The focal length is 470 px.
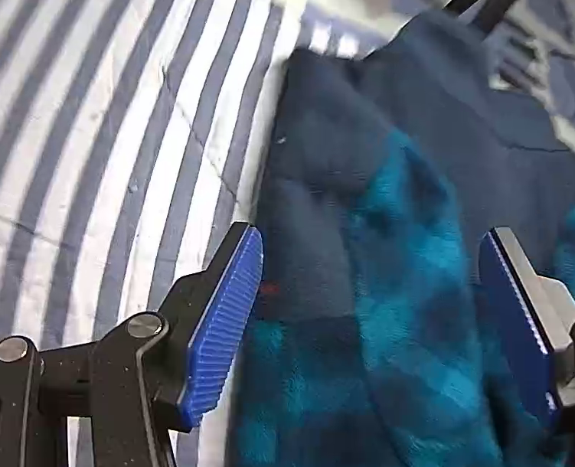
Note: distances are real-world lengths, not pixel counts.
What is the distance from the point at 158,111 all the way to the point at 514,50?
14.43 inches

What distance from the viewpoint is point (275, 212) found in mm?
210

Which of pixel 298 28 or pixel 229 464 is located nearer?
pixel 229 464

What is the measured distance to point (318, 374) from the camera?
0.631 ft

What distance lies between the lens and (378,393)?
195 millimetres

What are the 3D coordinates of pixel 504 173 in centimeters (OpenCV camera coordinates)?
(14.0, -3.5, 28.0)

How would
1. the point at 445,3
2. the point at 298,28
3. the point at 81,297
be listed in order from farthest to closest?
the point at 445,3, the point at 298,28, the point at 81,297

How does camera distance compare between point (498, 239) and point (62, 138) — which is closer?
point (498, 239)

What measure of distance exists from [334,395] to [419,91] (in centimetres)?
17.4

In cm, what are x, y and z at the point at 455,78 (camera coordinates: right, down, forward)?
(10.5, -9.6, 27.1)

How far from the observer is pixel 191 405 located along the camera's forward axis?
75mm

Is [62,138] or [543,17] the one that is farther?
[543,17]

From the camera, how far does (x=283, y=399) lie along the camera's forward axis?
0.19 m

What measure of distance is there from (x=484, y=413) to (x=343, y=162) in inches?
5.65

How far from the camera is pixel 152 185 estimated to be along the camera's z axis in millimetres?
202

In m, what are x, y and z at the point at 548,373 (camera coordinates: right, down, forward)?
(0.042, 0.026, 0.069)

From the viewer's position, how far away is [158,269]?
7.71 inches

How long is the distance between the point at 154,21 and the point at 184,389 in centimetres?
20.0

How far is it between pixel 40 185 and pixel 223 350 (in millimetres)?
130

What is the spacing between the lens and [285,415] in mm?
187

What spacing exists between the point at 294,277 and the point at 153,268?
60 mm

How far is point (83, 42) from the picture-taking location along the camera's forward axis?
0.20m

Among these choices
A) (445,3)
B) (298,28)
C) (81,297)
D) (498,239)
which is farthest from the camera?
(445,3)
